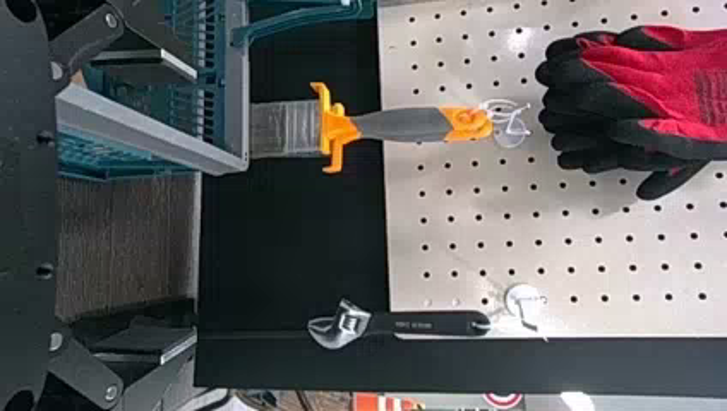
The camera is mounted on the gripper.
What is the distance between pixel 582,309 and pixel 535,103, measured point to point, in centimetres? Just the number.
22.0
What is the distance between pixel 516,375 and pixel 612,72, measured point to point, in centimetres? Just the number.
31.5
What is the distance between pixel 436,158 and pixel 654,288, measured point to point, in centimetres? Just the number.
25.2
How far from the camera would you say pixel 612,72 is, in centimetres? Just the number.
27.8
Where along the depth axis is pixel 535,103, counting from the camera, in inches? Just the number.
15.8
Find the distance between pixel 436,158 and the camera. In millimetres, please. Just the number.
411
